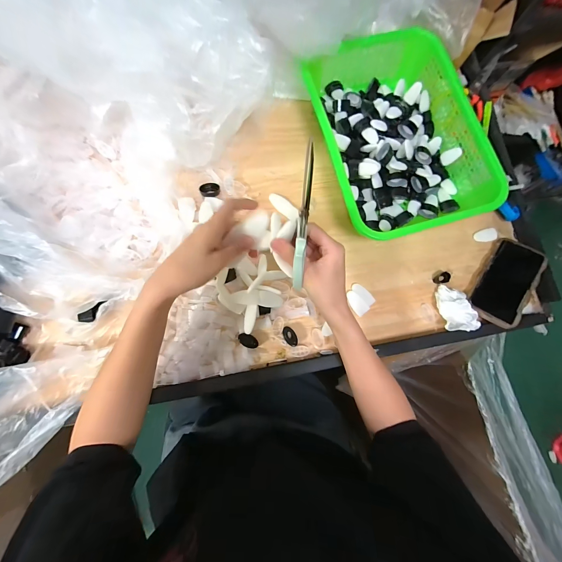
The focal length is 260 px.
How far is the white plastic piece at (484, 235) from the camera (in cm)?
51.2
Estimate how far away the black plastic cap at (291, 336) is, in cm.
41.8
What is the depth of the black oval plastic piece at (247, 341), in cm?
41.0
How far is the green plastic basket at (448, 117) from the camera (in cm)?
47.4
